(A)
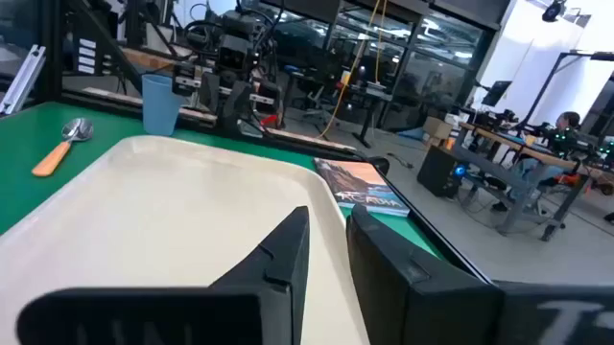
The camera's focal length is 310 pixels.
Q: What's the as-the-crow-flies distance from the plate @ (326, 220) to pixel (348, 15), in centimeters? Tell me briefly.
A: Close to 500.7 cm.
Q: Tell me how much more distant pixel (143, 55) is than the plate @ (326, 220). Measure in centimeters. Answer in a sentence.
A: That's about 107.8 cm.
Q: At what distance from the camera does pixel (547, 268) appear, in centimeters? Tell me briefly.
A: 276.5 cm.
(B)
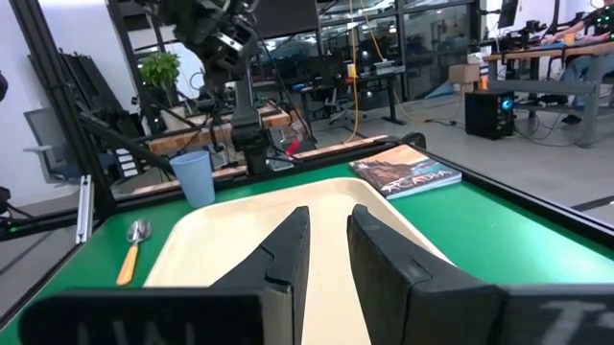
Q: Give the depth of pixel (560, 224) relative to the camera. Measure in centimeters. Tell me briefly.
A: About 39.7 cm from the camera.
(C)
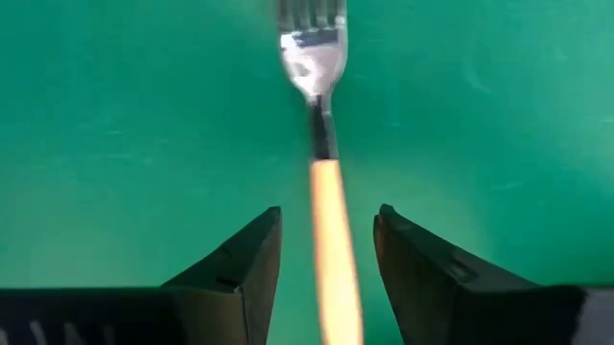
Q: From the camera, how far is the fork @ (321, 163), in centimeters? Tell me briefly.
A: 14.3 cm or so.
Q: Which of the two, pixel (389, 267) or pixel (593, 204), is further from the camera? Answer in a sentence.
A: Pixel (593, 204) is the farther one.
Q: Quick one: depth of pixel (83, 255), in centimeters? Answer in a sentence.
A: It's 18.3 cm away.
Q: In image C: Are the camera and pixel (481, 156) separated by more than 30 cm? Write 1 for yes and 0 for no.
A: 0
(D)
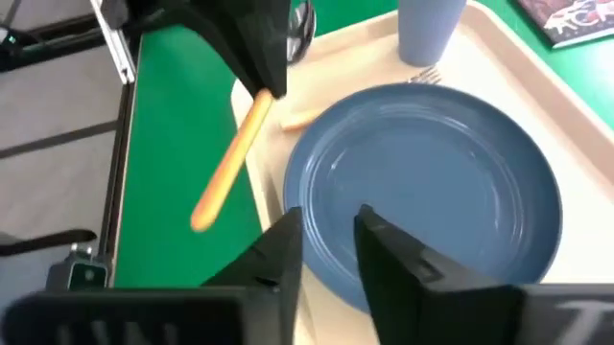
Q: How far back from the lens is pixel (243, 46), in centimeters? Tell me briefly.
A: 16.6 cm.
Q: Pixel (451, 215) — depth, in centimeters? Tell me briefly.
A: Somewhere near 30.1 cm.
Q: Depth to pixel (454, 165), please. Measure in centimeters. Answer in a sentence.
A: It's 32.2 cm away.
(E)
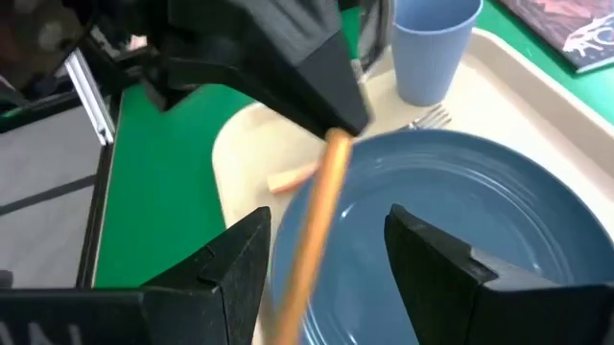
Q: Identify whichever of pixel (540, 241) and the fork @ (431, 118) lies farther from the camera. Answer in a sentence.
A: The fork @ (431, 118), it's more distant.
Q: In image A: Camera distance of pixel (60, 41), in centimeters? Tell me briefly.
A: Depth: 59.9 cm.
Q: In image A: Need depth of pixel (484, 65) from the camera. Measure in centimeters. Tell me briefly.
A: Somewhere near 541.7 cm.
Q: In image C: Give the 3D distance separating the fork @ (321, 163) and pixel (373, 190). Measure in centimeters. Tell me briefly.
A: Just about 3.2 cm.
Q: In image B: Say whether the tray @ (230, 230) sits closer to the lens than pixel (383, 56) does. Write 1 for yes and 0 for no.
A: 1
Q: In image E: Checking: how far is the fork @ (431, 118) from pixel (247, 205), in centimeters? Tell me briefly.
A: 22.0 cm
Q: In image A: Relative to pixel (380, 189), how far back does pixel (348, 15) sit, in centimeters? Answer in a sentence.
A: Pixel (348, 15) is farther by 410.0 cm.
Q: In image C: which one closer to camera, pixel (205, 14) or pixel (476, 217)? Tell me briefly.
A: Pixel (205, 14), it seems.
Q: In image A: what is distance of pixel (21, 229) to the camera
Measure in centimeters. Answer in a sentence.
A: It's 27.2 cm away.
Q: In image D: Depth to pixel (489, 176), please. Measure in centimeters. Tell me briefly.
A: 30.7 cm or so.
